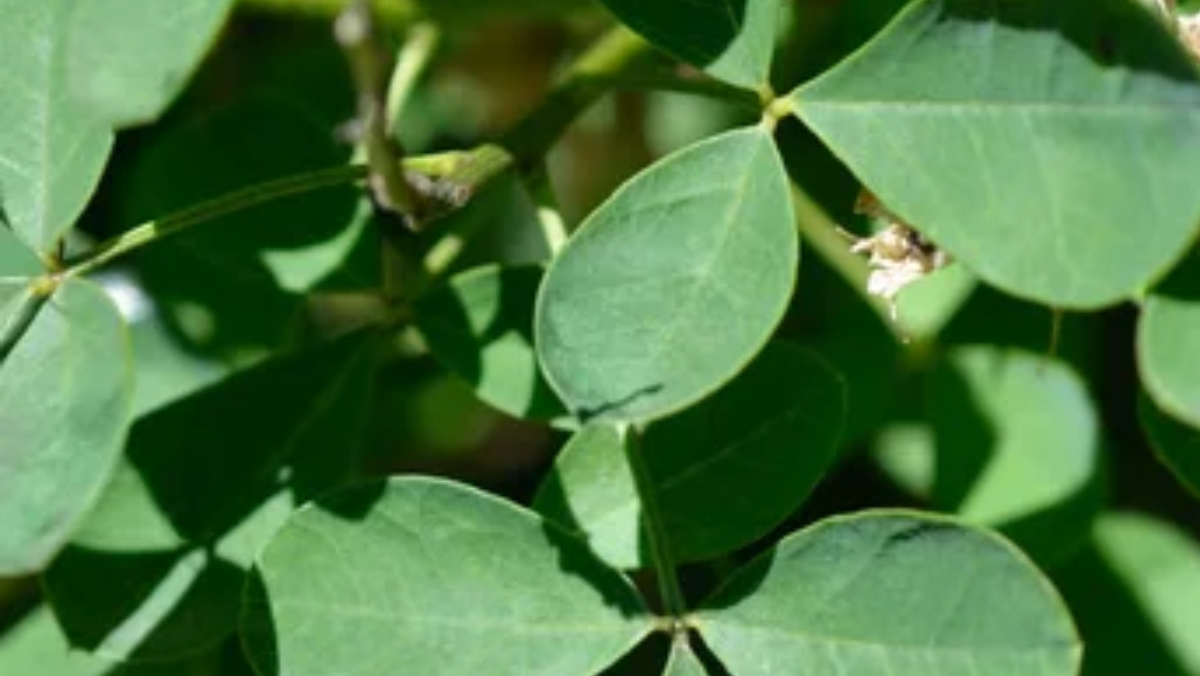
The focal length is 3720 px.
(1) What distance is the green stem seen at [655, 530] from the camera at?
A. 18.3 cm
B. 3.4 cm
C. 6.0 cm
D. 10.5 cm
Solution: A. 18.3 cm
